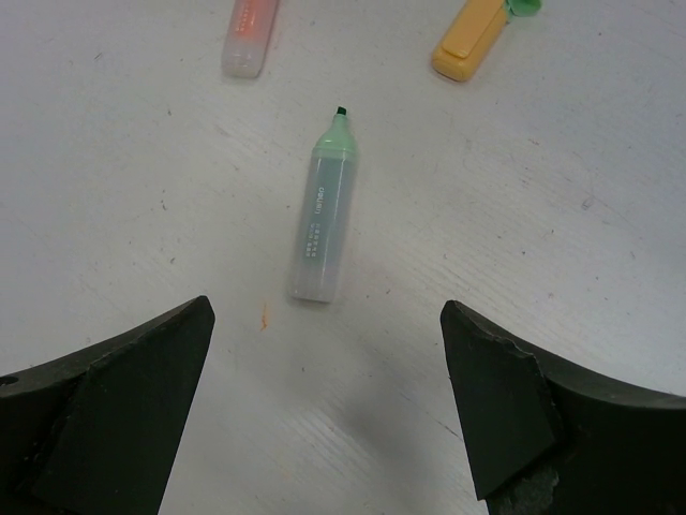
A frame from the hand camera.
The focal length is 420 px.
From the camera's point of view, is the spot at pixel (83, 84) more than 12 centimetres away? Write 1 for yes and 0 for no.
1
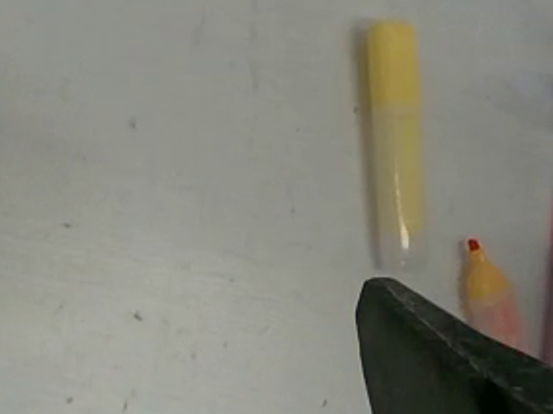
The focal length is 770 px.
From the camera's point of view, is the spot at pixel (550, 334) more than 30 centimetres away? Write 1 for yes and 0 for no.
1
